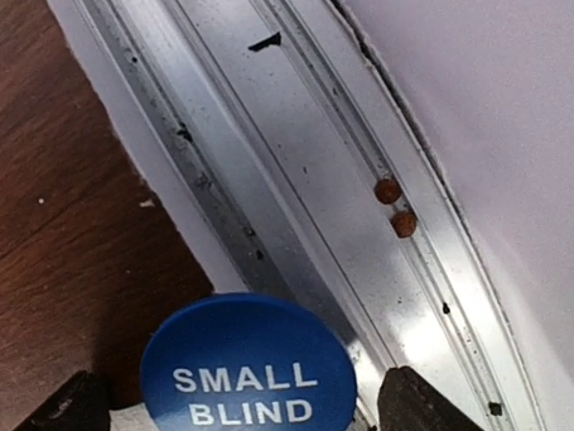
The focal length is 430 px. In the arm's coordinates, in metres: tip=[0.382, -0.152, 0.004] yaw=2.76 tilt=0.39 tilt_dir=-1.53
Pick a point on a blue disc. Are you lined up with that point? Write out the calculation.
Blue disc: at (250, 381)
Spot straight below the gripper: (244, 396)
Offset right in the picture ≈ 0.004 m
Offset up in the picture ≈ 0.010 m
Picture right, in the arm's axes = (cos(yaw), sin(yaw)) = (cos(2.76), sin(2.76)) = (-0.928, 0.372)
Picture up, in the arm's axes = (-sin(yaw), cos(yaw)) = (-0.372, -0.928)
Move = offset right × picture right + offset up × picture up = 0.004 × (-0.928, 0.372) + 0.010 × (-0.372, -0.928) = (-0.007, -0.008) m
Goal = tip + move = (0.382, -0.152) + (-0.007, -0.008) = (0.375, -0.160) m
Distance to move = √((-0.007)² + (-0.008)²) = 0.011 m
Lined up (within 0.02 m)? 0.011 < 0.02, so yes
